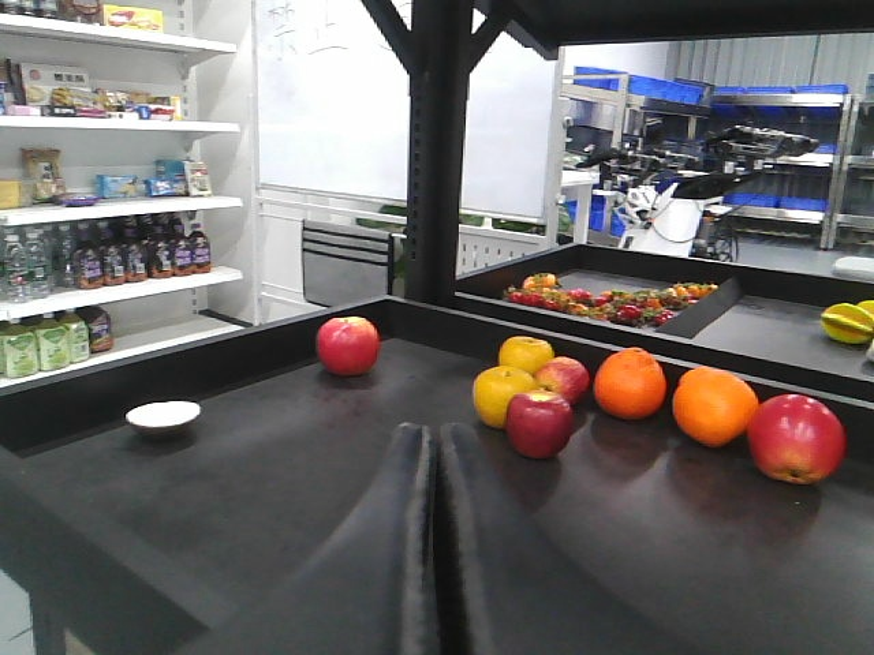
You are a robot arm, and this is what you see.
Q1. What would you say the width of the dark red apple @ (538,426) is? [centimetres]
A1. About 7.6 cm.

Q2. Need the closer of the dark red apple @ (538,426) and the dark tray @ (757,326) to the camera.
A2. The nearer one is the dark red apple.

